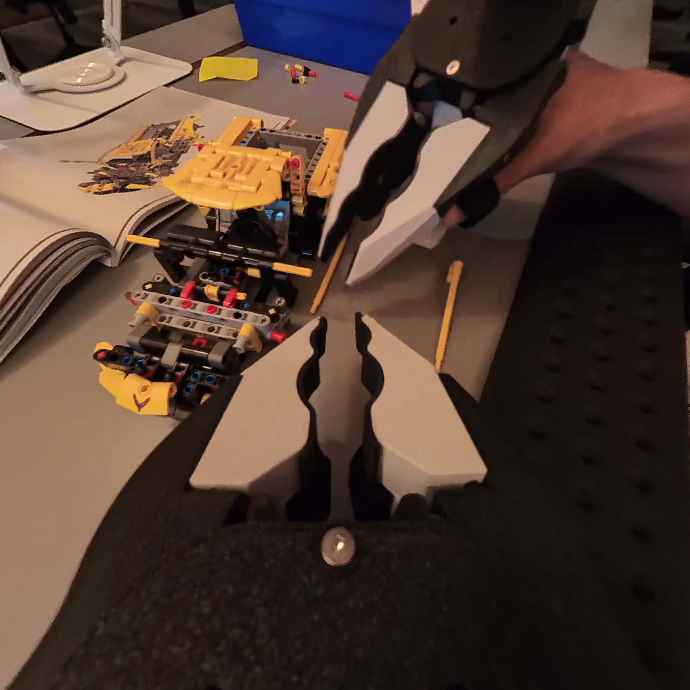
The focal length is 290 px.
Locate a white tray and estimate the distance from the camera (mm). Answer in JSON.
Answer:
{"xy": [93, 78], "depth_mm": 363}

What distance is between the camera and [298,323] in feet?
0.660

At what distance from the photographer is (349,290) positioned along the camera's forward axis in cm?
21.7

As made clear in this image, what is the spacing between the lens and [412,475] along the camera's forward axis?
0.066 metres

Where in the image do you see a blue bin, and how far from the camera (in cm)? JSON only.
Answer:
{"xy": [321, 30], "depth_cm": 40.1}

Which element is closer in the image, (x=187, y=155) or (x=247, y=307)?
(x=247, y=307)

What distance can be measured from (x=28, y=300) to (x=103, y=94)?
13.70 inches

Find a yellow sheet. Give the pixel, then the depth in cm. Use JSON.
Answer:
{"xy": [228, 69], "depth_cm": 41.0}

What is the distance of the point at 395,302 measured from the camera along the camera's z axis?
0.212 meters

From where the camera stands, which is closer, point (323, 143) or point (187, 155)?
point (323, 143)

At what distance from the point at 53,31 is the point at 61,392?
3372 millimetres

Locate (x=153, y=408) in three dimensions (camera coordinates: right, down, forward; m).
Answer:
(-0.093, 0.031, 0.140)

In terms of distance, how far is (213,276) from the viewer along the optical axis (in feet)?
0.583

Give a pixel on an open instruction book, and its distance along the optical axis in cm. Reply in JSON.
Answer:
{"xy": [74, 187], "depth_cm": 23.8}

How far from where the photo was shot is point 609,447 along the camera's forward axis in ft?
0.471

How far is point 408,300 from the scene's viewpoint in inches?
8.41

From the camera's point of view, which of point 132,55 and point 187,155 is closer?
point 187,155

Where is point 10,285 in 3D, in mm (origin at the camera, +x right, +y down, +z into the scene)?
(-194, -35, 168)

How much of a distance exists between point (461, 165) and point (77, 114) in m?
0.446

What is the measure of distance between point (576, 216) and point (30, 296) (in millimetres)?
398

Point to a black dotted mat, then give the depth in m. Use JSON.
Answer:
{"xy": [597, 336], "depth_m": 0.177}

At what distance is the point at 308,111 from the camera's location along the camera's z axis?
0.358 meters
